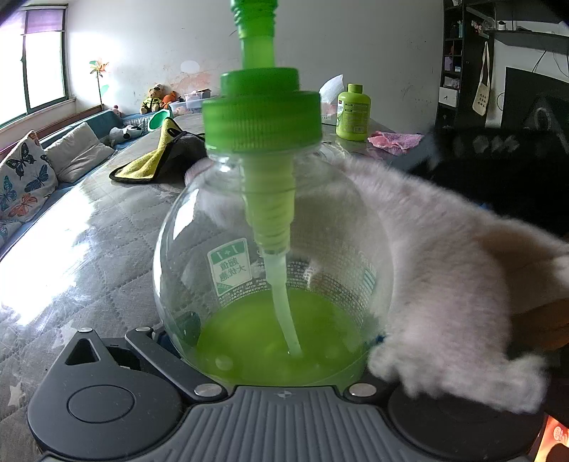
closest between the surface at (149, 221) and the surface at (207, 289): surface at (207, 289)
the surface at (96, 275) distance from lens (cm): 18.6
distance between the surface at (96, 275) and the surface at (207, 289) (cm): 17.6
